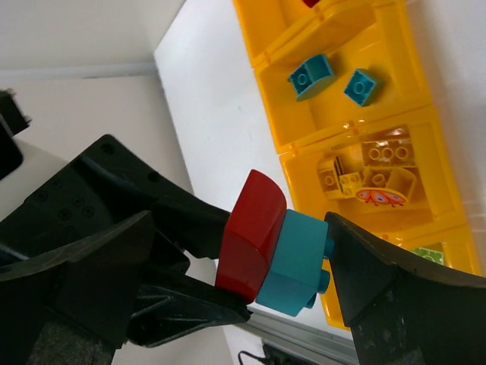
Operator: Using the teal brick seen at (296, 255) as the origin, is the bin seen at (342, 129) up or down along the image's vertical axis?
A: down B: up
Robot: B
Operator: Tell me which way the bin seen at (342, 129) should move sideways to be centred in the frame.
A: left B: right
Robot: A
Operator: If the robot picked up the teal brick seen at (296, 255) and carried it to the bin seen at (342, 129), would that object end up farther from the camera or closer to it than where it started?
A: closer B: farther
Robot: B
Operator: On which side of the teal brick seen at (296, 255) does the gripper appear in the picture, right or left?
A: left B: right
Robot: A
